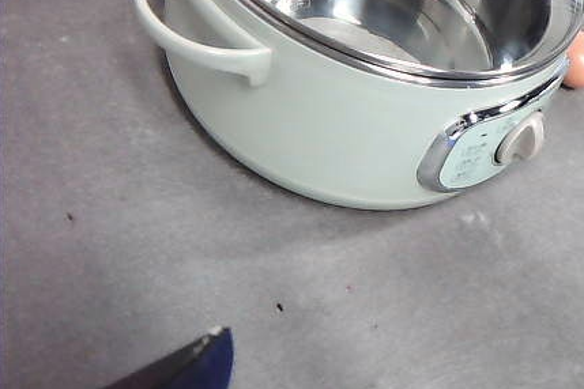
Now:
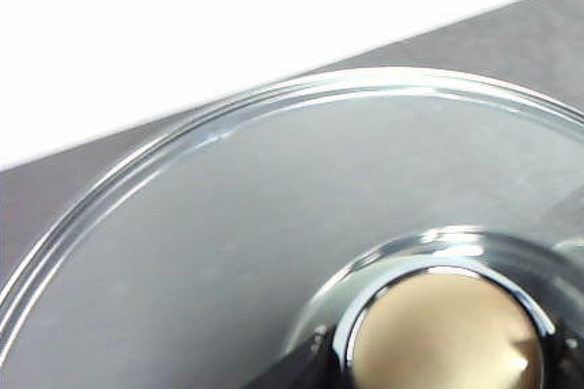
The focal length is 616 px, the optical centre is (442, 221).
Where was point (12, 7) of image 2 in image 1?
out of view
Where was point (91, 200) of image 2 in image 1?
out of view
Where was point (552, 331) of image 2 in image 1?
moved
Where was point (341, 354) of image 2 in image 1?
moved
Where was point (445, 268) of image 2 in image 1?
out of view
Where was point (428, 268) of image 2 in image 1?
out of view
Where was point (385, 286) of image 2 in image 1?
out of view
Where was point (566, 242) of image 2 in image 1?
out of view
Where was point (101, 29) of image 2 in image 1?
out of view
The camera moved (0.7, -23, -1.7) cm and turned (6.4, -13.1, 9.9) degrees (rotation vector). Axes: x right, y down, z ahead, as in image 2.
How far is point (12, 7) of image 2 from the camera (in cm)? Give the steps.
Match in image 1: out of view, so can't triangulate
Depth ≈ 54.6 cm
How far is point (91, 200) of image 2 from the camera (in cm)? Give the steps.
Match in image 1: out of view, so can't triangulate
Depth ≈ 19.3 cm
